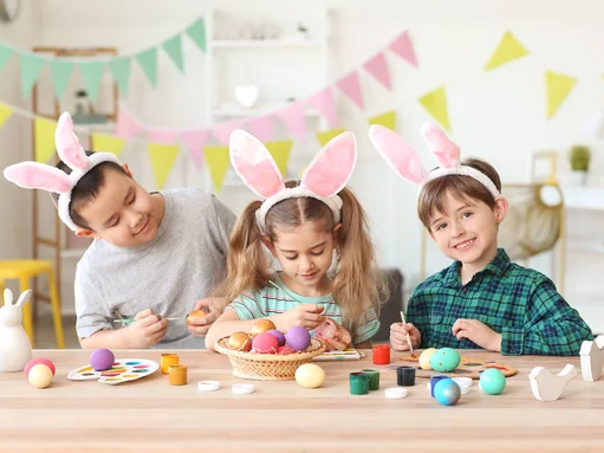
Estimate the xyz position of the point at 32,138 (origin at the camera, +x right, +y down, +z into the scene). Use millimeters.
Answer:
(-1689, -548, 5721)

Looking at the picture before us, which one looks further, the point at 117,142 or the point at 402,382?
the point at 117,142

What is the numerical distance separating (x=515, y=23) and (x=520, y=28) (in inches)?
1.8

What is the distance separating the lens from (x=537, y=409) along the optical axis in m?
1.33

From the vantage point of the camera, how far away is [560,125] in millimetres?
5422

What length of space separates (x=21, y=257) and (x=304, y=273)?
4.21 m

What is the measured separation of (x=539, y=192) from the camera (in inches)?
181

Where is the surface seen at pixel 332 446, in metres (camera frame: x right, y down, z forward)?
(0.04, 0.28, 1.17)

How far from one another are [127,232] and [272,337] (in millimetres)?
558

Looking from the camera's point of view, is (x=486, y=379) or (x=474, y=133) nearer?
(x=486, y=379)

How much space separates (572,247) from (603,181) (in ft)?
1.60

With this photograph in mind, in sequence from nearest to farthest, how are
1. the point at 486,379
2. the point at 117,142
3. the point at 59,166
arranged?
the point at 486,379 < the point at 59,166 < the point at 117,142

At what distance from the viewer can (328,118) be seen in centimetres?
527

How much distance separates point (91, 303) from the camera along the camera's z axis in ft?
6.92

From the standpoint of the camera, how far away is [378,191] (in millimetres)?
5495

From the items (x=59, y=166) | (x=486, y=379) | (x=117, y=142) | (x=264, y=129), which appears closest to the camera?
(x=486, y=379)

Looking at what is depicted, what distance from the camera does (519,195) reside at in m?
4.64

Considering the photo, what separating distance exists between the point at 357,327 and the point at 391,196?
11.9 feet

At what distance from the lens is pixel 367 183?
18.0 ft

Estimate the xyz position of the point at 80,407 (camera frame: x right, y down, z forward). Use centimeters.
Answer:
(-33, 27, 136)

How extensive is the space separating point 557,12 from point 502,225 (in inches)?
62.0

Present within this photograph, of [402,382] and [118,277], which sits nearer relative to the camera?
[402,382]

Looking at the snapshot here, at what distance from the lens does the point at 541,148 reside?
5.45m
